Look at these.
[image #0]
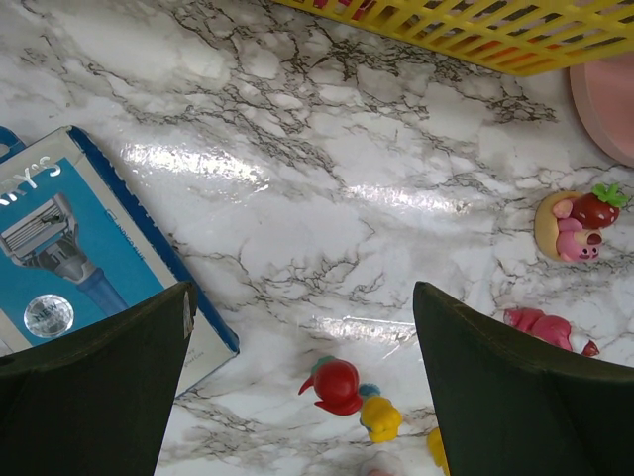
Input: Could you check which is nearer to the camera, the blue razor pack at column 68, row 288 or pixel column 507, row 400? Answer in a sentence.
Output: Of the two, the blue razor pack at column 68, row 288 and pixel column 507, row 400, the one nearest the camera is pixel column 507, row 400.
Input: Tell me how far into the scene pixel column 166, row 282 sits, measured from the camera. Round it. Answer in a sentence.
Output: The distance between the lens and pixel column 166, row 282 is 26 centimeters.
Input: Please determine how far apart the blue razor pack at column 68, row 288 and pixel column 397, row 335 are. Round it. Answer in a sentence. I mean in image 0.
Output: The blue razor pack at column 68, row 288 and pixel column 397, row 335 are 25 centimeters apart.
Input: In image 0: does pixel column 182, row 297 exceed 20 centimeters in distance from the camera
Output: Nope.
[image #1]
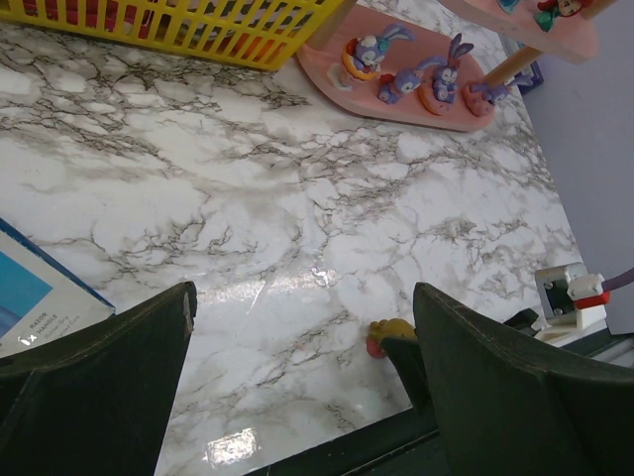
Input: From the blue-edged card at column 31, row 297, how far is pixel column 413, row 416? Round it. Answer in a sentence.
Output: The blue-edged card at column 31, row 297 and pixel column 413, row 416 sit about 38 centimeters from each other.
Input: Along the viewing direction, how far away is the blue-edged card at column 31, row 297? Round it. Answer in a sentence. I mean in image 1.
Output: The blue-edged card at column 31, row 297 lies at roughly 26 centimeters from the camera.
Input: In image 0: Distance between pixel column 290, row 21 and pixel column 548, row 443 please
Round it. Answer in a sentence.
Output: The distance separating pixel column 290, row 21 and pixel column 548, row 443 is roughly 31 centimeters.
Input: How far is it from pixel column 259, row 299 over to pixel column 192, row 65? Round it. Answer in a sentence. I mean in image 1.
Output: Pixel column 259, row 299 and pixel column 192, row 65 sit about 26 centimeters from each other.
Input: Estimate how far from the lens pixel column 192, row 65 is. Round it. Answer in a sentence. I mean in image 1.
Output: The camera is separated from pixel column 192, row 65 by 41 centimeters.
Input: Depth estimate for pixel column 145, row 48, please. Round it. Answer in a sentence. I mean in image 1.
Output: The photo places pixel column 145, row 48 at a depth of 39 centimeters.
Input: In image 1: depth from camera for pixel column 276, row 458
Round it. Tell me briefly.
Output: Pixel column 276, row 458 is at a depth of 34 centimeters.
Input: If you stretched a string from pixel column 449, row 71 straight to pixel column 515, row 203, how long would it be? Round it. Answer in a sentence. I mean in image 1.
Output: The vector from pixel column 449, row 71 to pixel column 515, row 203 has a length of 27 centimeters.
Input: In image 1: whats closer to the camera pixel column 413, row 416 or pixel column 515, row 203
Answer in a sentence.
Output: From the camera's viewpoint, the closer of pixel column 413, row 416 and pixel column 515, row 203 is pixel column 413, row 416.
